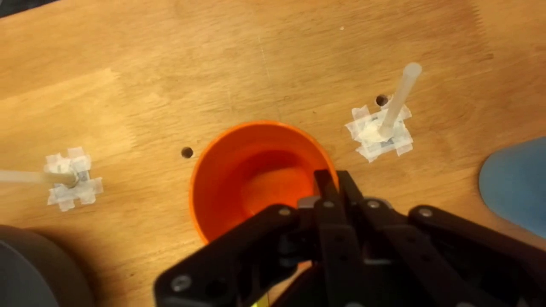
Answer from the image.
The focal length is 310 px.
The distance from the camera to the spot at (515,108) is 238 mm.
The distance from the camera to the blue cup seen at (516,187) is 188 mm.
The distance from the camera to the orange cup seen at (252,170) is 215 mm.
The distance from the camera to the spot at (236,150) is 183 mm.
